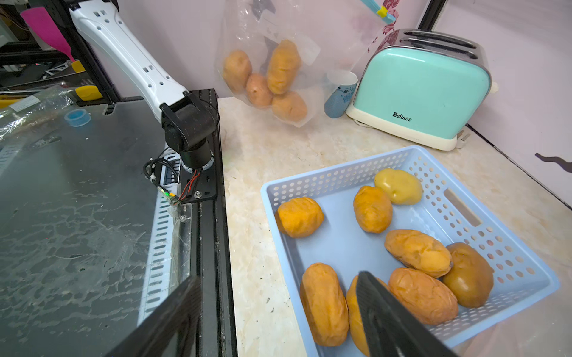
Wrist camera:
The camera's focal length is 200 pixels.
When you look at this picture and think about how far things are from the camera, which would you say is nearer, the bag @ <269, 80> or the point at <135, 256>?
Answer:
The point at <135, 256>.
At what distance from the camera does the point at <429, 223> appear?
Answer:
387 mm.
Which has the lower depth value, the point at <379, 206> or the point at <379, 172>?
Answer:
The point at <379, 206>.
